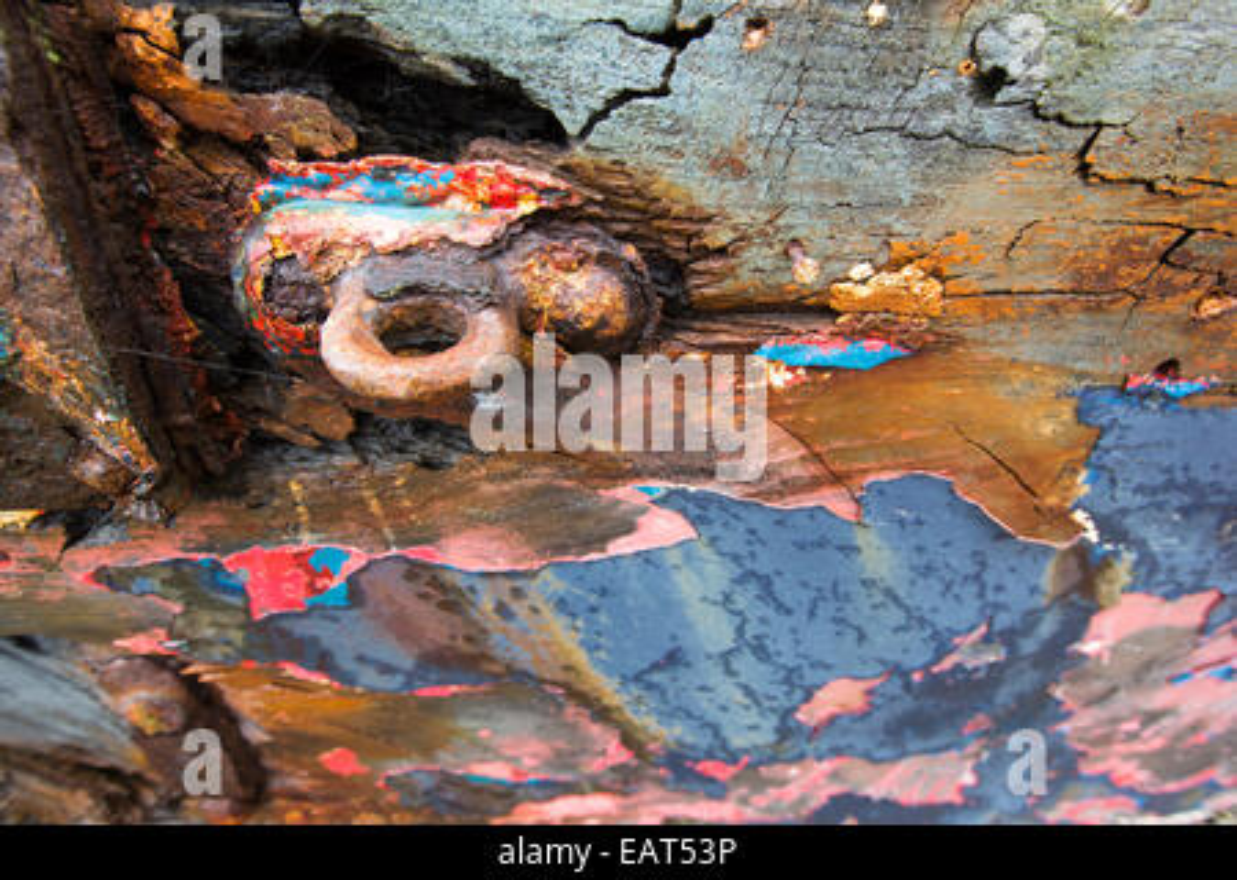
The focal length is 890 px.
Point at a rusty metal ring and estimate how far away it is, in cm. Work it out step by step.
Pixel: (430, 301)
Endpoints: (322, 336), (518, 323)
Apparent span = √((518 − 322)² + (336 − 323)²) = 196 px
Actual span ≈ 7.3 cm
Depth = focal length × actual span / apparent span = 890 × 7.3 / 196 = 33.1 cm
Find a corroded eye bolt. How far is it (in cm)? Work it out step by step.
Pixel: (427, 273)
Endpoints: (240, 262), (652, 290)
Apparent span = √((652 − 240)² + (290 − 262)²) = 413 px
Actual span ≈ 16.4 cm
Depth = focal length × actual span / apparent span = 890 × 16.4 / 413 = 35.3 cm
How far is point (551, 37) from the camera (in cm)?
33.2
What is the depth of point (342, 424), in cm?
43.4
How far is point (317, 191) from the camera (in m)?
0.357
